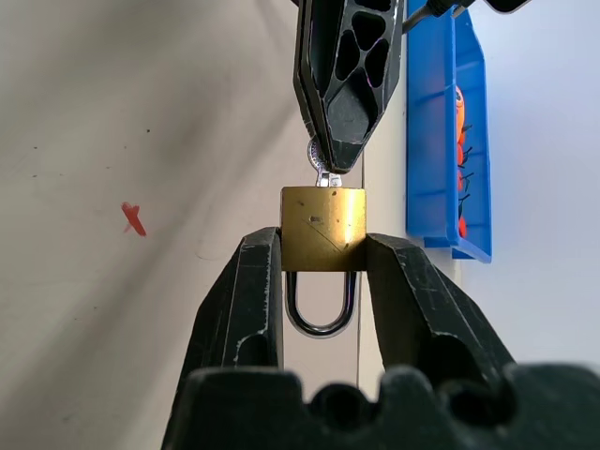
Not the length, the width: how wide is the brass padlock at x=323, y=219? [centimeters]
approximately 2.4 centimetres
Could you estimate how far the brass padlock at x=323, y=219 is from the camera? [centimeters]
approximately 10.3 centimetres
